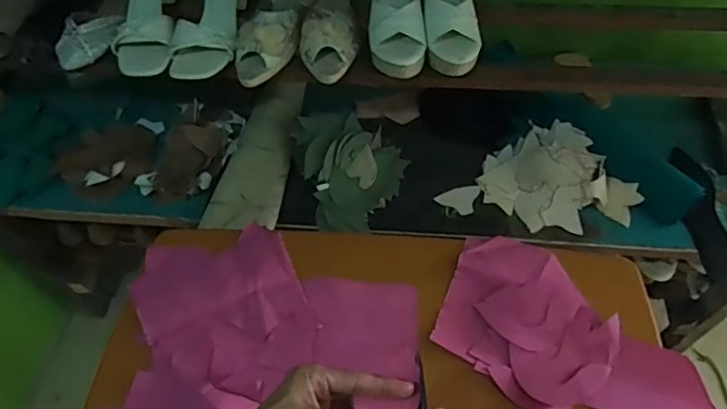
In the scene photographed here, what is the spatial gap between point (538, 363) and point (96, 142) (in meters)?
0.886

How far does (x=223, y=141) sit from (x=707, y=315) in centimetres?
110.3

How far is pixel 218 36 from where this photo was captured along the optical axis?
852mm

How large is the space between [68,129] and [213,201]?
1.211 feet

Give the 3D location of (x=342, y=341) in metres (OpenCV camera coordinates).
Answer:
(-0.028, 0.187, 0.777)

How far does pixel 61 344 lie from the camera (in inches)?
59.04

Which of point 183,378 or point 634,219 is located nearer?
point 183,378

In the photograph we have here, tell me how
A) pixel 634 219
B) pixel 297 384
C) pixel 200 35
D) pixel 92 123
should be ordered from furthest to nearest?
pixel 92 123
pixel 634 219
pixel 200 35
pixel 297 384

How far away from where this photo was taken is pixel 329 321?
785 mm

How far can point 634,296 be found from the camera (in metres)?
0.809

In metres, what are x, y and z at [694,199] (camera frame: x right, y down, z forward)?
(0.560, -0.009, 0.949)

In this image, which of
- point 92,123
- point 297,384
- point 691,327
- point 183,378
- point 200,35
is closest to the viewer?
point 297,384

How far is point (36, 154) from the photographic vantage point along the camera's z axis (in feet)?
3.571

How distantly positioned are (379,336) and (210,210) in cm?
38.4

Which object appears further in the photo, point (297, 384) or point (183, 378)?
point (183, 378)

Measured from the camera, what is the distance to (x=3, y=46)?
963mm

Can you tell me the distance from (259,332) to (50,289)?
2.862 feet

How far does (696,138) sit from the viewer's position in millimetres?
1087

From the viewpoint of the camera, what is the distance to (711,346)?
150.5 cm

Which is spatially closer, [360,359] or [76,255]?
[360,359]

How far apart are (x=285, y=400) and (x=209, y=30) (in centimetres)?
63.1

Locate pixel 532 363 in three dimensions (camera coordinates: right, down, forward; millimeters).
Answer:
(222, 208, 746)

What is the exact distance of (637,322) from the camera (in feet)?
2.592
